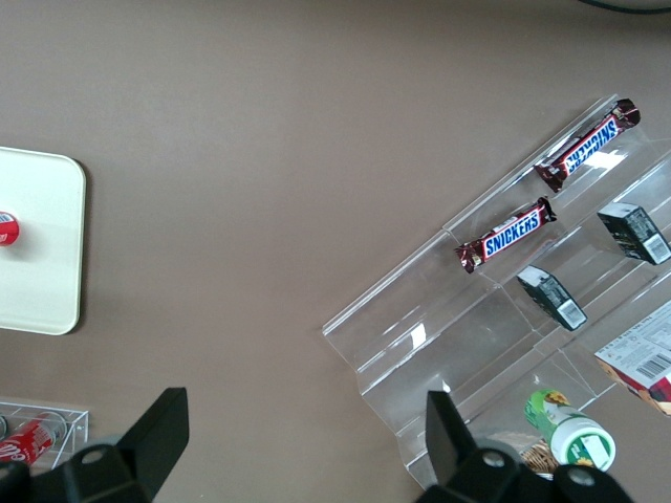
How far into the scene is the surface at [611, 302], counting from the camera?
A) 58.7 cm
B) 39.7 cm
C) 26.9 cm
A
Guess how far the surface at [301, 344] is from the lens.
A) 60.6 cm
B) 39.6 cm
A
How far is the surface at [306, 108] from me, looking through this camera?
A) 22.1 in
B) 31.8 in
A
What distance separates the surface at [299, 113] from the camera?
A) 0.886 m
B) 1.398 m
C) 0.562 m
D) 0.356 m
C
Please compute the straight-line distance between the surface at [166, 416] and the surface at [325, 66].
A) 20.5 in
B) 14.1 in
A
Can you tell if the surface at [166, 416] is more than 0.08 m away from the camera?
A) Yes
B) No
A
